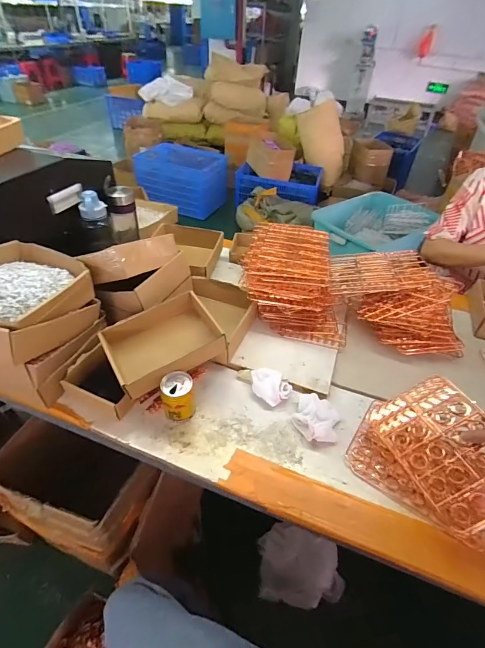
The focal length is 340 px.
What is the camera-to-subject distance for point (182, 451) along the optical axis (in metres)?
0.630

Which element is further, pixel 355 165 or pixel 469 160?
pixel 355 165

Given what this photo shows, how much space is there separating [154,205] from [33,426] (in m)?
0.822

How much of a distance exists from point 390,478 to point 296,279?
1.430 ft

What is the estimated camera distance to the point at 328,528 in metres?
0.561

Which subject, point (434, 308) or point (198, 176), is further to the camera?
point (198, 176)

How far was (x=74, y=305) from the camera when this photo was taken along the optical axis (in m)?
0.658

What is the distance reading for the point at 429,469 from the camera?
549 mm

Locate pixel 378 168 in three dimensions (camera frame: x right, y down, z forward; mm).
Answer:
(923, -1062, 2277)

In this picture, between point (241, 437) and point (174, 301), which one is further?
point (174, 301)

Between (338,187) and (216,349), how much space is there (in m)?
2.084

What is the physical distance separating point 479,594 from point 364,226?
1.722 m

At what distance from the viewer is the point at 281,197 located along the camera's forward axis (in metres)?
2.211

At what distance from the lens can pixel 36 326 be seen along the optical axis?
1.934ft

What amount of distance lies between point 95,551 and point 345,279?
89.8 centimetres

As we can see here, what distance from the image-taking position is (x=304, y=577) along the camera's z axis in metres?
0.960

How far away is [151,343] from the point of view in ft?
2.459

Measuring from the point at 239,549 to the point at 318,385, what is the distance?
0.692 metres

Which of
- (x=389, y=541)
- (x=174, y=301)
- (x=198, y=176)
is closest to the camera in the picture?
(x=389, y=541)

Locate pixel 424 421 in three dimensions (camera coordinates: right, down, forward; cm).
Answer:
(32.4, 17.3, 60.0)

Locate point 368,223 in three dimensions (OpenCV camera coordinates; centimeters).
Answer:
(70.8, -56.5, 188.1)

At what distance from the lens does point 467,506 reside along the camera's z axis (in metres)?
0.510

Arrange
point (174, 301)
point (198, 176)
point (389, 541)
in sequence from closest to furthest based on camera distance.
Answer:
point (389, 541) < point (174, 301) < point (198, 176)
